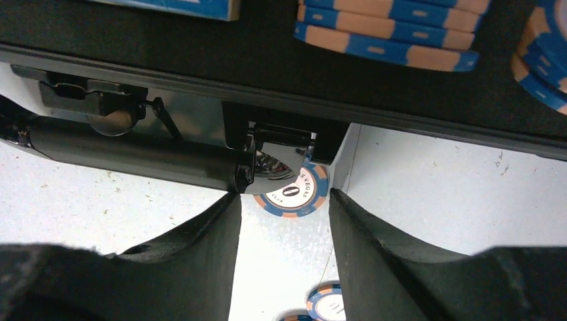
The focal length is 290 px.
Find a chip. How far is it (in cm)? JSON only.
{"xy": [390, 51], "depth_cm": 4.8}
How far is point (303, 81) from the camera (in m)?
0.071
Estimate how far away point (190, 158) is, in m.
0.121
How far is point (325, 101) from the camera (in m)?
0.073
